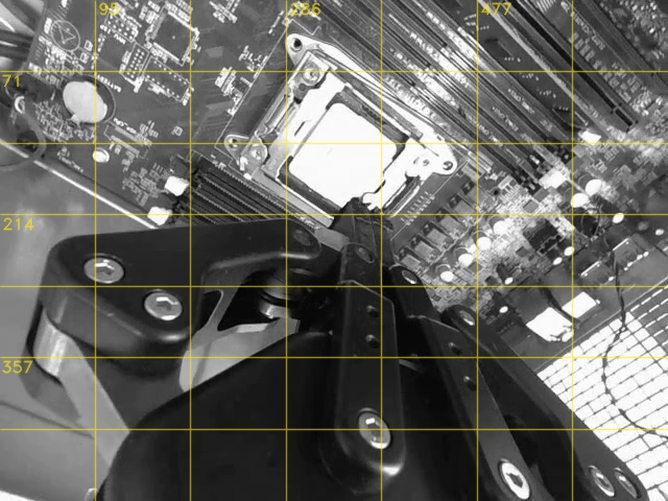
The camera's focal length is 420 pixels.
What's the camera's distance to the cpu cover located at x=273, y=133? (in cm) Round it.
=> 20
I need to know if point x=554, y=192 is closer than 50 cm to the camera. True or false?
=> true
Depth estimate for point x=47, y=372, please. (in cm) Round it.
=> 7
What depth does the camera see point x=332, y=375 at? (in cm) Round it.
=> 7
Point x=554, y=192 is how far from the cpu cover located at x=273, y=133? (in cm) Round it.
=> 15
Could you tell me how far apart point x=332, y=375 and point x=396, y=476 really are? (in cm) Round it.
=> 2
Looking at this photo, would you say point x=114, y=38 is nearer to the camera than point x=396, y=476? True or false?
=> false
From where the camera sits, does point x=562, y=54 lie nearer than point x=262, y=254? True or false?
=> false
